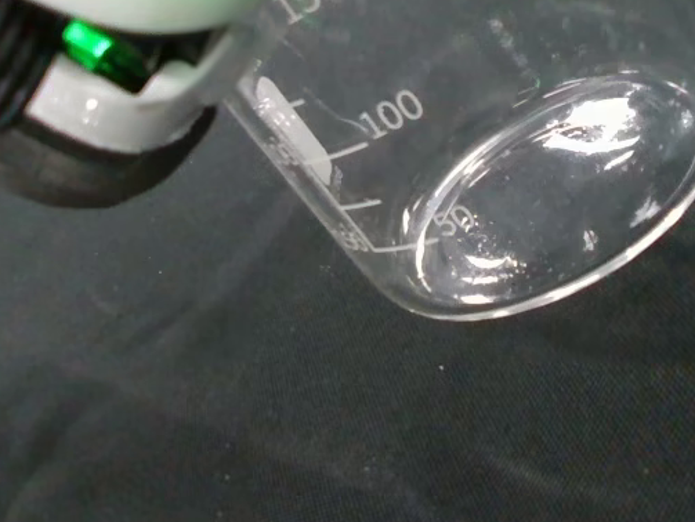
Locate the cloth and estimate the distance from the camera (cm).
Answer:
[315,446], 16.2 cm

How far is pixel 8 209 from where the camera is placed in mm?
351

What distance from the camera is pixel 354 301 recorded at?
0.187 m

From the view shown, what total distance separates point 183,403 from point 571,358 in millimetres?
91

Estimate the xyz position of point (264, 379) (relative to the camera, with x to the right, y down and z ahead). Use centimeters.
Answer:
(-1.8, 2.6, 18.5)

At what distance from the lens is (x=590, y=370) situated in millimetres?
141

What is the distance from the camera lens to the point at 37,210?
0.332m

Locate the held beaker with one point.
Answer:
(507, 129)

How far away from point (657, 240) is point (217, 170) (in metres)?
0.157

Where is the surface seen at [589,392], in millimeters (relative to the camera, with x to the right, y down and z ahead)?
(39, 22, 138)

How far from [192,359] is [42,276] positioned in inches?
4.17

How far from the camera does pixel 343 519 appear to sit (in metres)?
0.146

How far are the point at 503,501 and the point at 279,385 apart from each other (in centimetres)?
6.2

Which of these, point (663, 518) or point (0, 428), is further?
point (0, 428)

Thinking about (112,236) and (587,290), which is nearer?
(587,290)

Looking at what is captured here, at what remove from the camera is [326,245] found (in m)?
0.209

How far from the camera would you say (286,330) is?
193 millimetres

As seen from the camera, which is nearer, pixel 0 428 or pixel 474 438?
pixel 474 438

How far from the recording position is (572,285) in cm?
15.8
